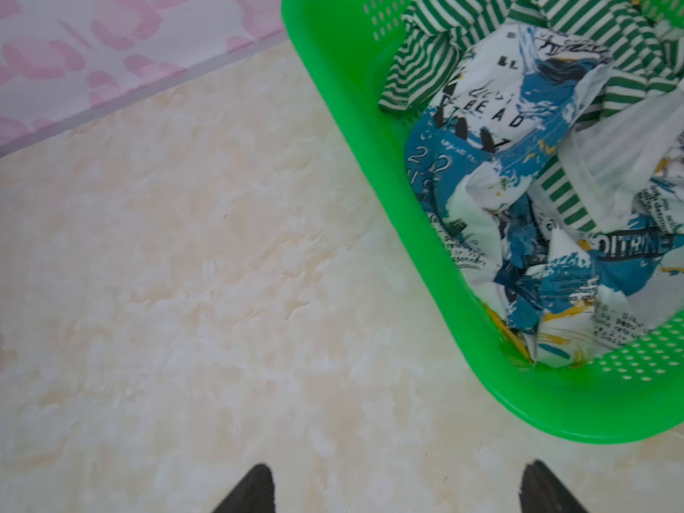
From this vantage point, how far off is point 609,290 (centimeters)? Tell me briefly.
20.9 centimetres.

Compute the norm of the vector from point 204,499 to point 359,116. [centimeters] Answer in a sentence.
It comes to 30.7 centimetres.

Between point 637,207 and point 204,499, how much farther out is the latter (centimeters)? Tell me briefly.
Estimated 10.3 centimetres.

